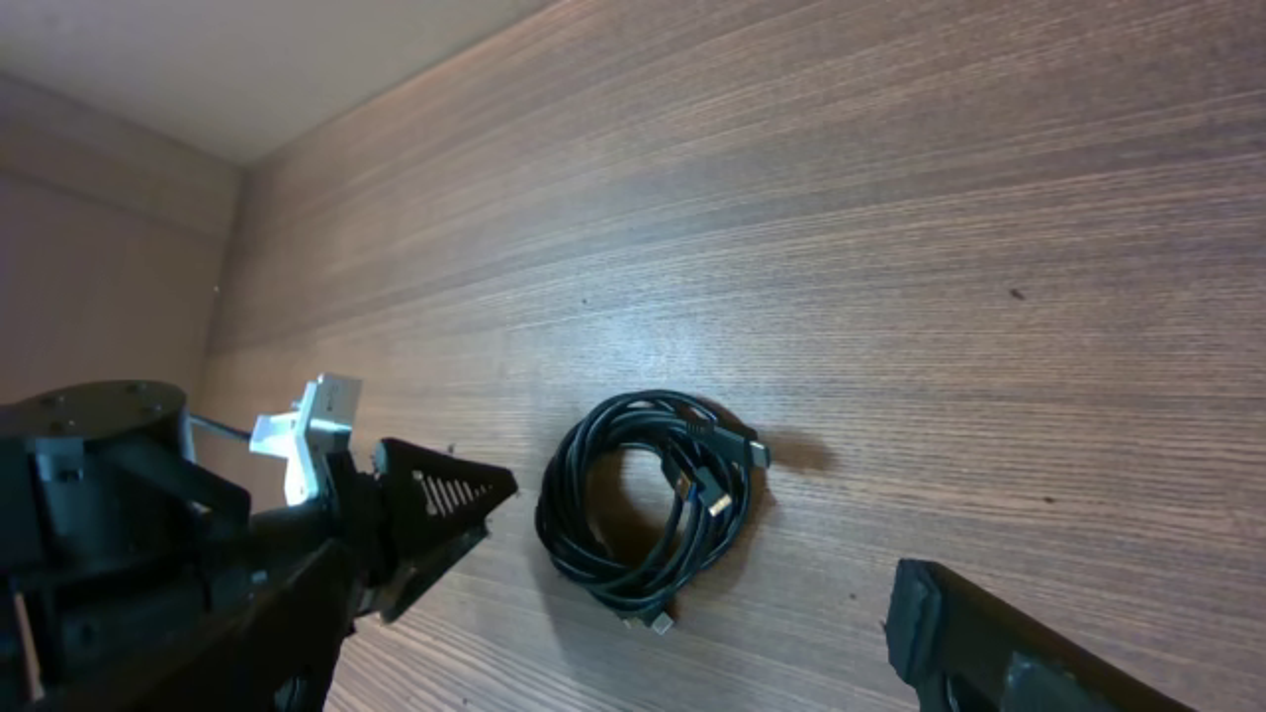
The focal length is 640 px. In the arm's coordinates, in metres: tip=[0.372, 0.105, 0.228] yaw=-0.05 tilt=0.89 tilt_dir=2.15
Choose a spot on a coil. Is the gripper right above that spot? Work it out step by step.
Coil: pixel (574, 493)
Spot straight below the gripper: (947, 543)
Gap right in the image ≈ -0.201 m
Gap up in the image ≈ 0.024 m
Image right, in the arm's axes = (cos(yaw), sin(yaw)) = (cos(-0.05), sin(-0.05)) = (0.999, -0.050)
Image up, in the arm's axes = (-sin(yaw), cos(yaw)) = (0.050, 0.999)
Move = gap right * image right + gap up * image up = -0.201 * (0.999, -0.050) + 0.024 * (0.050, 0.999) = (-0.200, 0.034) m
New position = tip + move = (0.372, 0.105) + (-0.200, 0.034) = (0.172, 0.139) m
Distance to move = sqrt((-0.200)^2 + 0.034^2) = 0.203 m
Lined up (within 0.02 m)? 0.203 >= 0.02, so no
